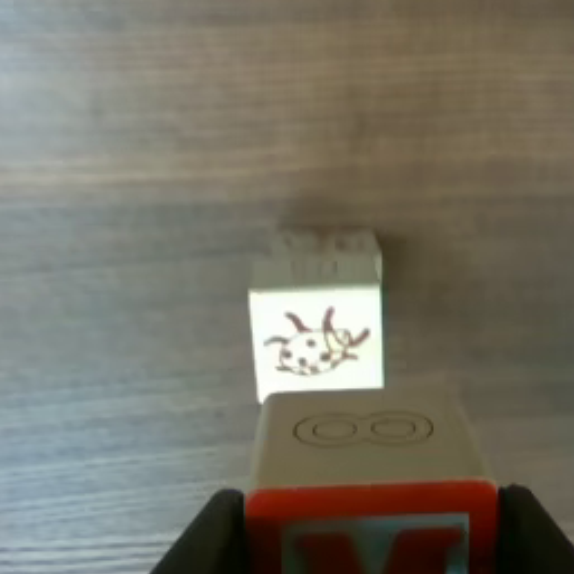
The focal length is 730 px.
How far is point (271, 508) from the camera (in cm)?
8.1
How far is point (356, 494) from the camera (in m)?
0.082
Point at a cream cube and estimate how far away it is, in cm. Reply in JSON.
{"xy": [318, 345], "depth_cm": 17.0}
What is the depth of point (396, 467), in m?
0.086
